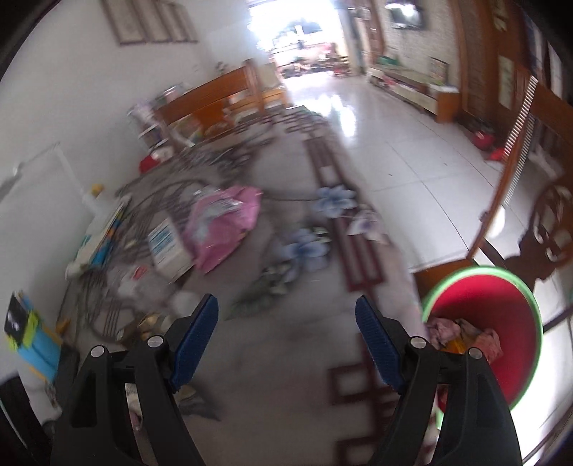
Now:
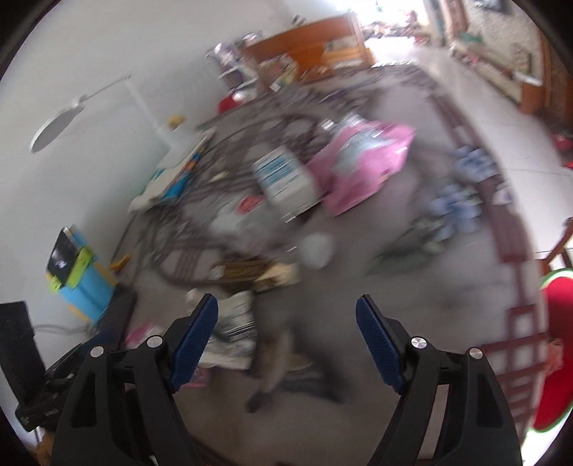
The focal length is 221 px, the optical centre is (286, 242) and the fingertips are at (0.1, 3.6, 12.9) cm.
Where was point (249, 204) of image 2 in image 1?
[141, 272]
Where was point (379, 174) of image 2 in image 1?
[235, 234]
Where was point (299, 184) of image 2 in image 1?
[174, 252]
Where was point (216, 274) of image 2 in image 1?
[120, 335]
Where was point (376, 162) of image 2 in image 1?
[227, 226]
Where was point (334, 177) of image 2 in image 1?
[195, 245]
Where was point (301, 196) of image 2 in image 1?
[178, 262]
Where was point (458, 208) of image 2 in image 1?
[305, 250]
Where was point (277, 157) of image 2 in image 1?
[163, 229]
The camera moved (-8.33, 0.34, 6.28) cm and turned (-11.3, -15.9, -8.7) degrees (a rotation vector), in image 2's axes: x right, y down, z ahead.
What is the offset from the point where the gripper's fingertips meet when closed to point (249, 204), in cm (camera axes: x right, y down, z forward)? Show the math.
Match in image 1: (141, 272)
Lens distortion: too large to triangulate
Depth: about 23.8 cm
Right of the camera = (x - centre x) * depth / focal length = (249 - 286) * 23.8 / 221 = -4.0 cm
Down from the camera = (y - centre y) * depth / focal length = (204 - 242) * 23.8 / 221 = -4.1 cm
Offset = (right, down, depth) - fingertips = (-4.0, -4.1, 23.8) - (0.1, 3.6, 12.9) = (-4.1, -7.7, 10.9) cm
Between the fingers? no
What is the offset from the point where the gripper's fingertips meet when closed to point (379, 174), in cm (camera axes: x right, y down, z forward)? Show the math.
Match in image 1: (235, 234)
Lens distortion: too large to triangulate
Depth: about 21.5 cm
Right of the camera: about 10.0 cm
Down from the camera: about -7.3 cm
Offset = (right, down, depth) - fingertips = (10.0, -7.3, 21.5) - (0.1, 3.6, 12.9) = (9.9, -10.9, 8.6) cm
Between the fingers? no
